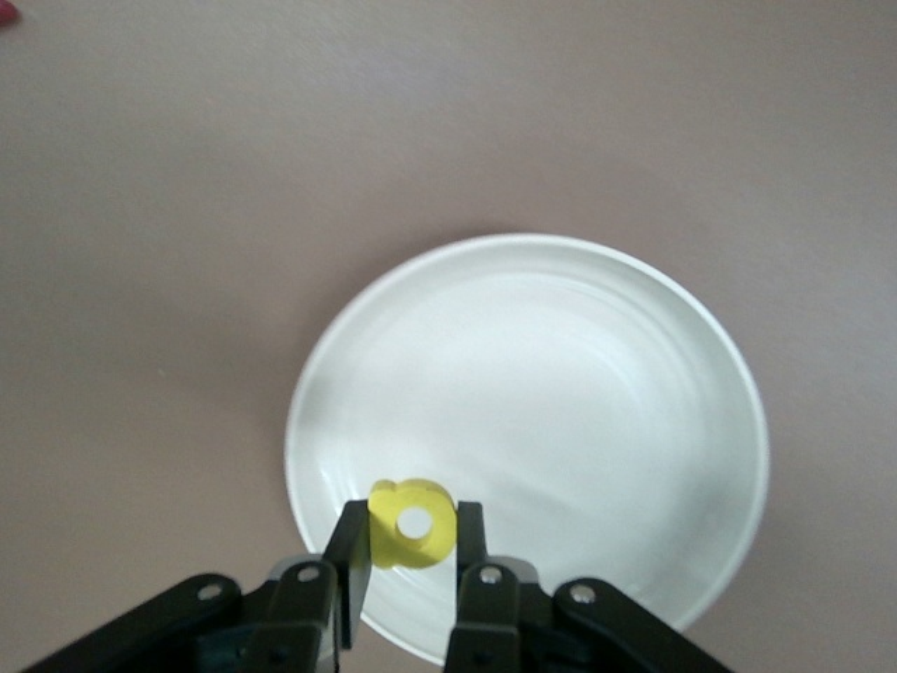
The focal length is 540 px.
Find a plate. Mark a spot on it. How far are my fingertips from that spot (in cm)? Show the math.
Where the fingertips would meet: pixel (416, 536), depth ≈ 16.4 cm
Plate: pixel (534, 372), depth ≈ 23.6 cm
Forward = object depth - fingertip depth = 23.6 - 16.4 = 7.2 cm
Right of the fingertips ≈ 4.7 cm
Down from the fingertips ≈ -4.5 cm
Distance = √(forward² + right² + down²) = √(7.2² + 4.7² + (-4.5)²) = 9.7 cm
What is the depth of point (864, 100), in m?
0.213
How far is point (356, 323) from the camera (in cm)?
22.0
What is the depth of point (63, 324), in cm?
25.0
